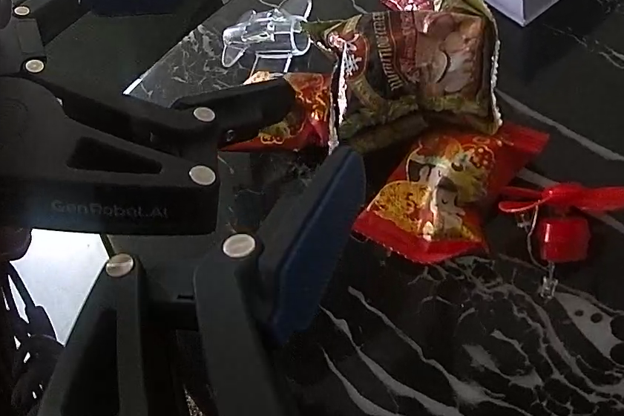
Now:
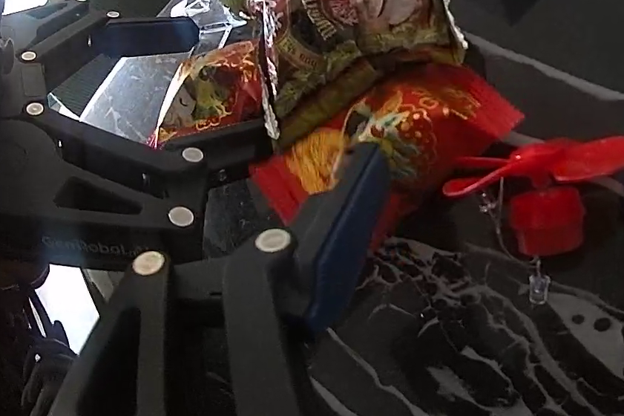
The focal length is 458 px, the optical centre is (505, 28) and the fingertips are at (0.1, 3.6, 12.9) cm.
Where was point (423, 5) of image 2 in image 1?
[474, 82]
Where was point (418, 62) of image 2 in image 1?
[459, 124]
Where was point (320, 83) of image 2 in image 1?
[380, 122]
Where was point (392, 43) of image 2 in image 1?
[444, 106]
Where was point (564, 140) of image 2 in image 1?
[576, 184]
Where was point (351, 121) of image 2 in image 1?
[411, 168]
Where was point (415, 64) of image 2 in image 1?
[456, 125]
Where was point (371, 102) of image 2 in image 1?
[423, 151]
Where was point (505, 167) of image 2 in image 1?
[543, 198]
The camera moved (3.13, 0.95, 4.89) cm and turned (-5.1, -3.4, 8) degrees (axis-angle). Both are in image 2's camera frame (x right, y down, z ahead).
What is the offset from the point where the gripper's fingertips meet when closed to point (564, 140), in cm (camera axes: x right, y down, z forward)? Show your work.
In image 1: (576, 184)
Lens distortion: too large to triangulate
Estimated depth: about 14.2 cm
Right of the camera = (x - centre x) * depth / focal length = (564 - 505) * 14.2 / 458 = 1.8 cm
Down from the camera = (y - centre y) * depth / focal length = (140 - 28) * 14.2 / 458 = 3.5 cm
Offset = (right, down, depth) - fingertips = (1.8, 3.5, 14.2) - (0.1, 3.6, 12.9) = (1.7, -0.1, 1.3) cm
Is that point where the fingertips would close? maybe
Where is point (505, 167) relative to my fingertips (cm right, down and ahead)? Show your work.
In image 1: (543, 198)
Lens distortion: small
Without the rotation = (543, 198) rotated by (5.1, 3.4, -8) degrees = (589, 146)
Parallax in x = 589 - 505 = 84 px
Pixels from centre = 589 - 505 = 84 px
Depth = (focal length * move right - pixels from centre * move ahead) / parallax = (458 * 3.13 - 84 * 4.89) / 84 = (1433.54 - 410.76) / 84 = 1022.78 / 84 = 12.2 cm
Right of the camera = (x - centre x) * depth / focal length = (505 - 505) * 12.2 / 458 = 0.0 cm
Down from the camera = (y - centre y) * depth / focal length = (167 - 28) * 12.2 / 458 = 3.7 cm
Offset = (right, down, depth) - fingertips = (0.0, 3.7, 12.2) - (0.1, 3.6, 12.9) = (-0.1, 0.1, -0.7) cm
Is that point where the fingertips would close? yes
